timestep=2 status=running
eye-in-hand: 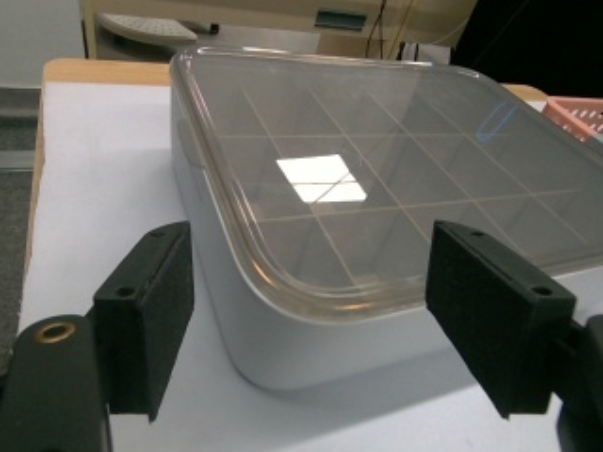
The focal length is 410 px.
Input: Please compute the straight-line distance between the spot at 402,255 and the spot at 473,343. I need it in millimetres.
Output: 148 millimeters.
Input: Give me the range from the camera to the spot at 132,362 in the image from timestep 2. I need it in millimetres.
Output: 68 millimeters.
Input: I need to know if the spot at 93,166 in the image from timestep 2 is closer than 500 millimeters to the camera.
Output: Yes.
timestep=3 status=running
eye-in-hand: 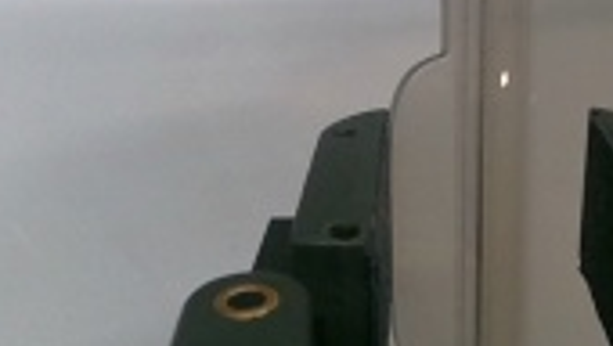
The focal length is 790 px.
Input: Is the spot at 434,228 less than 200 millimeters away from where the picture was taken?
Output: Yes.
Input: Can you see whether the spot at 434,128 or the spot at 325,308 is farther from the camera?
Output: The spot at 434,128.
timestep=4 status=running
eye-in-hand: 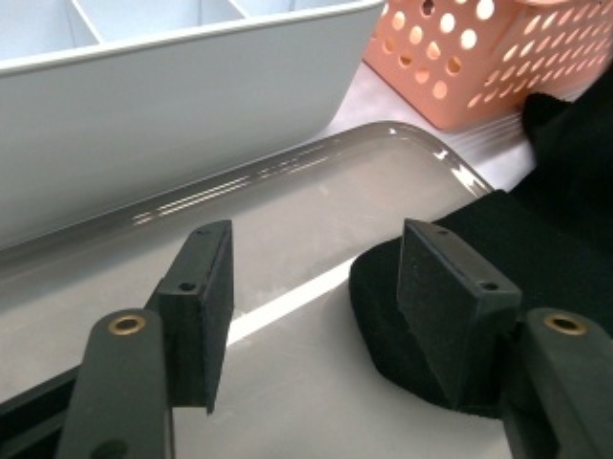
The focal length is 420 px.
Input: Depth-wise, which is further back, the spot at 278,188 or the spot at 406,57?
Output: The spot at 406,57.
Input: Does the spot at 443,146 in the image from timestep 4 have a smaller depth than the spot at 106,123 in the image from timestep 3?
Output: No.
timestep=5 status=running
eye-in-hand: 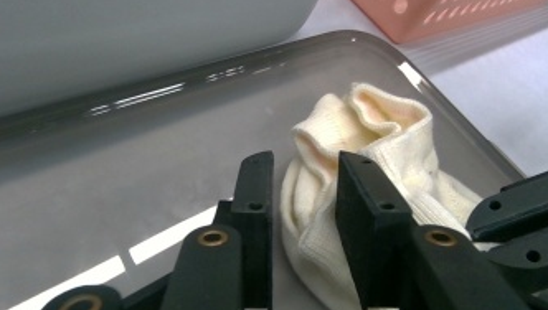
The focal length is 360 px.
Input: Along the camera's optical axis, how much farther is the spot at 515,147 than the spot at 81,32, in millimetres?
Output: 105 millimeters.
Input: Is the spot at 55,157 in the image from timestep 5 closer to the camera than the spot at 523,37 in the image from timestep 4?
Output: Yes.
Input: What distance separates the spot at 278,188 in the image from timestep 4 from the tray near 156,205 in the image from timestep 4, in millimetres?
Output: 57 millimeters.
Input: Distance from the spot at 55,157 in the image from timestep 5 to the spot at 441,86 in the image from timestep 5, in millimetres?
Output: 215 millimeters.
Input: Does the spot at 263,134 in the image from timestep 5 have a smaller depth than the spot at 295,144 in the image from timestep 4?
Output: Yes.
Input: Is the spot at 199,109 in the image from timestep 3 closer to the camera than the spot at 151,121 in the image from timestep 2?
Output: Yes.
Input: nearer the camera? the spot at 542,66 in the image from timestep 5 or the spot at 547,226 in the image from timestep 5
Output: The spot at 547,226 in the image from timestep 5.
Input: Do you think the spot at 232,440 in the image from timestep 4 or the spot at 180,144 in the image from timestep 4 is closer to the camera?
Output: The spot at 232,440 in the image from timestep 4.
